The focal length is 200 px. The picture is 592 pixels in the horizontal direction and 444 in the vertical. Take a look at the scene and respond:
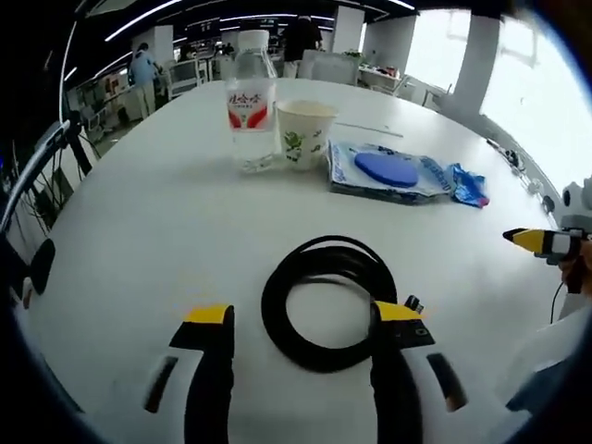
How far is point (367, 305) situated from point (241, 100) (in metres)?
0.226

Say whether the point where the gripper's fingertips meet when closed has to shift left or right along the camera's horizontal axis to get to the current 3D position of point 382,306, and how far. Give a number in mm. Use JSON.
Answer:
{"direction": "right", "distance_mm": 50}

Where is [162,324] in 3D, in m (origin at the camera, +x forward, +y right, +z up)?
(0.113, -0.116, -0.086)

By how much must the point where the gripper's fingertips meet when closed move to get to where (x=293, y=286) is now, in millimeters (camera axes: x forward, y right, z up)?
(28, -5, -3)

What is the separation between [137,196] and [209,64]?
11.009ft

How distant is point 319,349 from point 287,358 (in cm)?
2.5

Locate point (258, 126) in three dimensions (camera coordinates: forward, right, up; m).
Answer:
(0.191, -0.048, 0.102)

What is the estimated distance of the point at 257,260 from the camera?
0.165 metres

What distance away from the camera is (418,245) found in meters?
0.191

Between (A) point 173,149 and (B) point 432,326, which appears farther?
(A) point 173,149

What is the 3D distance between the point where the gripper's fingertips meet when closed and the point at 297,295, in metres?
0.025

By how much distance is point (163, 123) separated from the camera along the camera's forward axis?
36.6cm

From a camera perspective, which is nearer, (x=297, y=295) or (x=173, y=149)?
(x=297, y=295)

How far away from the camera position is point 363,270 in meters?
0.156

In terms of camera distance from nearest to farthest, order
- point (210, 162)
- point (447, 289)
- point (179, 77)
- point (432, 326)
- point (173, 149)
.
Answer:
point (432, 326) < point (447, 289) < point (210, 162) < point (173, 149) < point (179, 77)

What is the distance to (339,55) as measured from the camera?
1.082 meters

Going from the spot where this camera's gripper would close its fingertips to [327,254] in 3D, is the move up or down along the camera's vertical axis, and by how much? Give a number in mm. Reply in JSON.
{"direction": "up", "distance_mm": 22}

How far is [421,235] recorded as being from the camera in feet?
0.659

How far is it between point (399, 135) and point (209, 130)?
1.368 ft

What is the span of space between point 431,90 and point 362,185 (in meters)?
3.689

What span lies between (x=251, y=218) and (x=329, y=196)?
0.306ft

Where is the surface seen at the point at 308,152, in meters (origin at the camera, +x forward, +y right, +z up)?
(0.224, 0.007, 0.081)

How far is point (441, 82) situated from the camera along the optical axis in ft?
6.468

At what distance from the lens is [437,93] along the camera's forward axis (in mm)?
2154

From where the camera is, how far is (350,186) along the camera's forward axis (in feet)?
0.748

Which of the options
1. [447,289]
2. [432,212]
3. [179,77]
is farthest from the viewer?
[179,77]
